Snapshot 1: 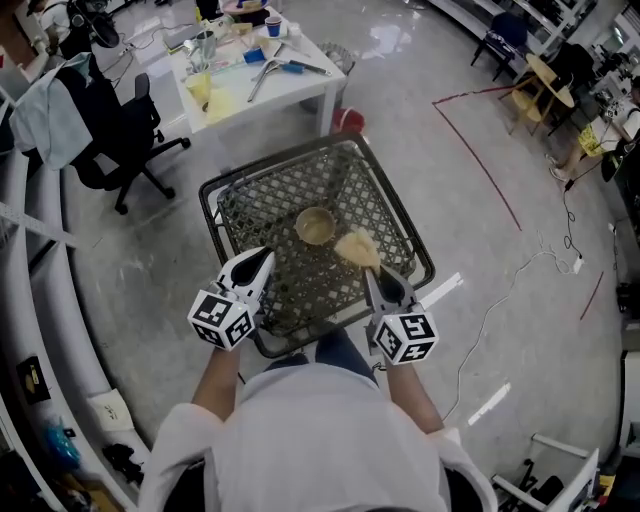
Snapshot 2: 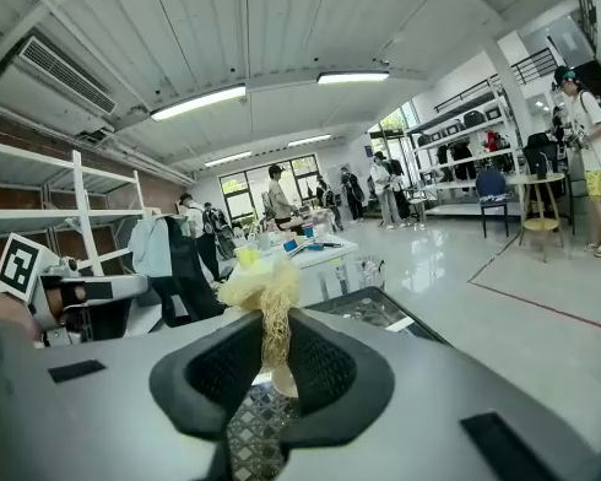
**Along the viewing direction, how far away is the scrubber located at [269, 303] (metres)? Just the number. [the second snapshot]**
0.11

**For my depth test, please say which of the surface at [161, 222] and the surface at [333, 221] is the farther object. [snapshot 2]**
surface at [333, 221]

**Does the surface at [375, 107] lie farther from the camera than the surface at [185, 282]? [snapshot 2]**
yes

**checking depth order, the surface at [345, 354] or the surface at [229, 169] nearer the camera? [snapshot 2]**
surface at [345, 354]

